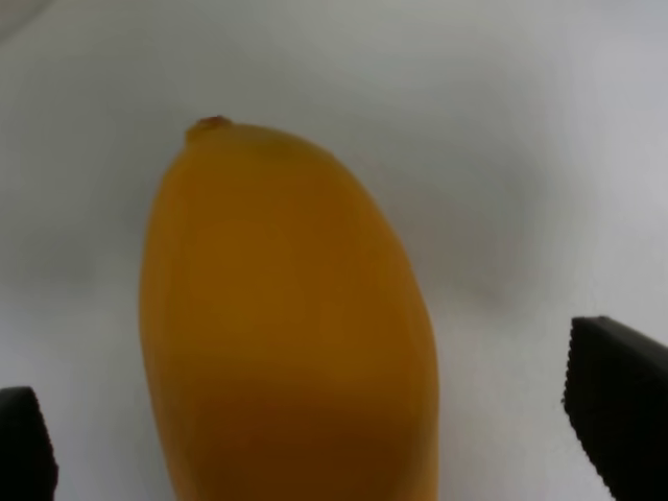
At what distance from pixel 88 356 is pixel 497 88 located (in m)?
0.125

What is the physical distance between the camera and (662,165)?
0.163 m

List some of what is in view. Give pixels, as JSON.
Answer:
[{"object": "mango", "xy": [287, 324]}]

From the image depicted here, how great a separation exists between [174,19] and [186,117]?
0.022 metres

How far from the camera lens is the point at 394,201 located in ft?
0.538

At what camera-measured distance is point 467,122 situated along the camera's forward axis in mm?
162

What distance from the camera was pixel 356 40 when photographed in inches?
6.01

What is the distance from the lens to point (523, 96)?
0.161m

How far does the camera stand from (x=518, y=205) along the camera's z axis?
165 mm

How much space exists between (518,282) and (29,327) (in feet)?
0.416

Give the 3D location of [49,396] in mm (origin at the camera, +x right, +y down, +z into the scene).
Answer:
(-73, 36, 164)

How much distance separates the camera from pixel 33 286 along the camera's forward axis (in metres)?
0.160

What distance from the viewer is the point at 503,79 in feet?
0.527

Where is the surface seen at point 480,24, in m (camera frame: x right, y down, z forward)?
(0.037, -0.057, 0.157)

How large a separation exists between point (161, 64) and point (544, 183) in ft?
0.330
